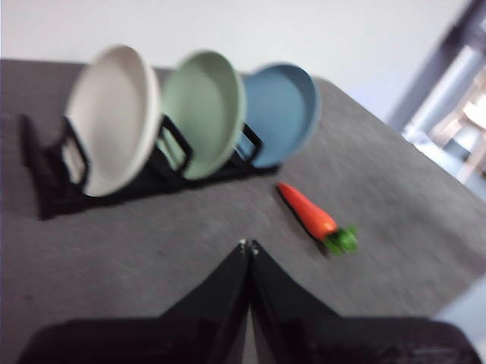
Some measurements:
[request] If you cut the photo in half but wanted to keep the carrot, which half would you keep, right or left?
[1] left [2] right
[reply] 2
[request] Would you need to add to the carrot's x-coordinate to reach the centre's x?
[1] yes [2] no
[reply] 2
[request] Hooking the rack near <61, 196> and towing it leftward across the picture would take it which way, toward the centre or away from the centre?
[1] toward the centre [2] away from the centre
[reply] 2
